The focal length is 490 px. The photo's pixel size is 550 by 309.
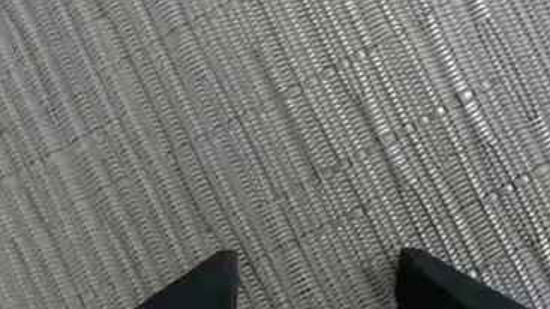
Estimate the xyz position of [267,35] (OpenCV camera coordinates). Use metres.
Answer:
(-0.002, -0.027, 0.113)

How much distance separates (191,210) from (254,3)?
0.161ft

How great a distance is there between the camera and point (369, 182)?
109 millimetres

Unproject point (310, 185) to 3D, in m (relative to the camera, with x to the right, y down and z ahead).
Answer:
(0.008, 0.007, 0.110)

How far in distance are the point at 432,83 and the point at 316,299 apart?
5.5 centimetres

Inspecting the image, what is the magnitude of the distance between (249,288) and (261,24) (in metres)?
0.060

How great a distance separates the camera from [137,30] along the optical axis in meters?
0.116

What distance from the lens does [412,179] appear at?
4.24 inches

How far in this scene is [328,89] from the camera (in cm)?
11.1

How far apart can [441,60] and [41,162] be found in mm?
95

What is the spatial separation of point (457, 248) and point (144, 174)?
2.88 inches

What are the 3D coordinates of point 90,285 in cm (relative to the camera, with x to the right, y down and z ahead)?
(-4.3, 3.1, 11.3)

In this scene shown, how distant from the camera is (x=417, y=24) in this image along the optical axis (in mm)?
110

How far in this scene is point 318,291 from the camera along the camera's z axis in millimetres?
108

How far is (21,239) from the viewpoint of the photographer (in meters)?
0.116

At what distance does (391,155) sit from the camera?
10.9 centimetres

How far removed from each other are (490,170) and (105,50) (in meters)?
0.092

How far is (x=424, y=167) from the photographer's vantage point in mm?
108
